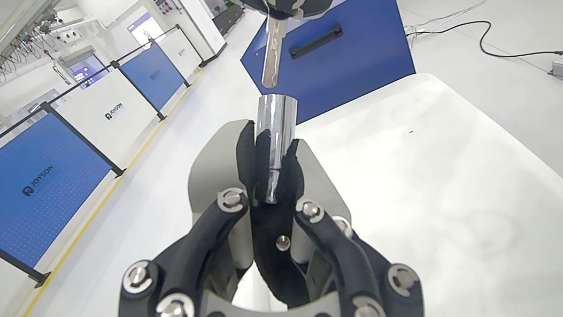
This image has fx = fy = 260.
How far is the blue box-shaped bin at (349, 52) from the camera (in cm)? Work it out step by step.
Physical size ≈ 39.8 cm
Edges: (252, 77), (399, 13)
Size in pixels = sqrt((399 - 252)^2 + (77 - 13)^2) = 160 px
Depth = focal length * physical size / size in pixels = 260 * 39.8 / 160 = 64.7 cm
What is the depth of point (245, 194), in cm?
8.8
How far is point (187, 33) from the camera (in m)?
6.149
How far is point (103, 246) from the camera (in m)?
2.070
